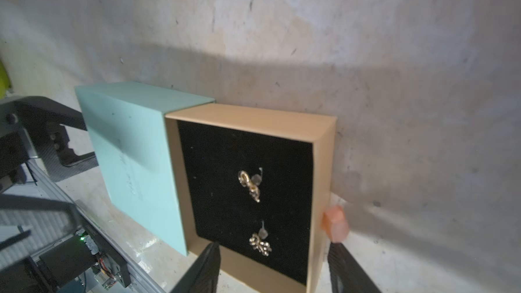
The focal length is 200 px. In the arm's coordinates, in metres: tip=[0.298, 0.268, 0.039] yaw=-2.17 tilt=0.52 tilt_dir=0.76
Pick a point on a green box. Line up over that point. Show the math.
Green box: at (133, 146)
Going straight down, the gripper lands at: (299, 211)
Error right in the image ≈ -0.089 m
Error up in the image ≈ 0.035 m
Image right, in the arm's axes = (cos(yaw), sin(yaw)) = (cos(-2.17), sin(-2.17)) = (-0.564, -0.826)
Image up, in the arm's axes = (-sin(yaw), cos(yaw)) = (0.826, -0.564)
Move = error right · image right + error up · image up = -0.089 · (-0.564, -0.826) + 0.035 · (0.826, -0.564) = (0.079, 0.054) m
New position = tip + move = (0.298, 0.268) + (0.079, 0.054) = (0.377, 0.322) m
Distance to move = √(0.079² + 0.054²) = 0.096 m
Already lined up (within 0.02 m)? 0.096 ≥ 0.02, so no
